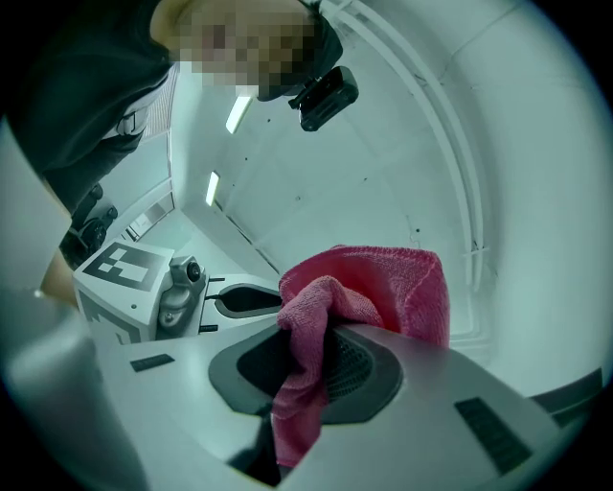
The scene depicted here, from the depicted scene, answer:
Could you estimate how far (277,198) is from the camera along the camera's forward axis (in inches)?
109.72

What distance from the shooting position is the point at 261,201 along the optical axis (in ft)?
10.046

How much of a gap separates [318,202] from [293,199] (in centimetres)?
50.6

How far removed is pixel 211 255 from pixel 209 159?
7.900 ft

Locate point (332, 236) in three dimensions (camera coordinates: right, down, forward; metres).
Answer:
(0.482, -0.176, 2.820)

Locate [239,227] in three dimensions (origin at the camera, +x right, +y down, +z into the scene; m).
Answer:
(-2.095, -0.538, 4.178)

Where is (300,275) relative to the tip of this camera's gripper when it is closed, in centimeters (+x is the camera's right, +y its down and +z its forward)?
(0.0, -2.7, 1.4)

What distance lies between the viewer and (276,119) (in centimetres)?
178.8

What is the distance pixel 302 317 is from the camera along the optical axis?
3.04 inches

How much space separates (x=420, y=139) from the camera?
117.1 centimetres

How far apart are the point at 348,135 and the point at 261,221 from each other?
2.694 meters

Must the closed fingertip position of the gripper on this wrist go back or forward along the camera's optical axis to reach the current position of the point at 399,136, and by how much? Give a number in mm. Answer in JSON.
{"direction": "forward", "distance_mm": 1159}

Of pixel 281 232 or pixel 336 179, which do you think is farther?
pixel 281 232

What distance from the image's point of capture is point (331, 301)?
86mm

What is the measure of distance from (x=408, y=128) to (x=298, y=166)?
1.615 meters

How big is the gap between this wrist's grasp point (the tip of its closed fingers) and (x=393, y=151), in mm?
2042

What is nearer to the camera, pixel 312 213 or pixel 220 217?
pixel 312 213

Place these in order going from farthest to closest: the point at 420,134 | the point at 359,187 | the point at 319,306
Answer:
the point at 359,187
the point at 420,134
the point at 319,306

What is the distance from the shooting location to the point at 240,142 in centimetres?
228.4

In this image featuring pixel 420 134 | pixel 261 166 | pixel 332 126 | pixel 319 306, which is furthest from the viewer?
pixel 261 166

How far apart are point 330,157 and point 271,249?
3.002m

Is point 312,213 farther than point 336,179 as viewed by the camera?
Yes

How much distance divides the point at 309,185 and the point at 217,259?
123.55 inches

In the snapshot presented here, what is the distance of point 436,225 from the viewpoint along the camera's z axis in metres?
1.723

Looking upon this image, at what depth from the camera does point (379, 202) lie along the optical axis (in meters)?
1.957

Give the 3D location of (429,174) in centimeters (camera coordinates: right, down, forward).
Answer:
(148.4, -87.4, 136.3)

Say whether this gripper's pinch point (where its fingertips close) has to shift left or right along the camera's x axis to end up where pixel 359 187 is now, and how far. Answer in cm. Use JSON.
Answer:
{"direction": "right", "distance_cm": 74.5}
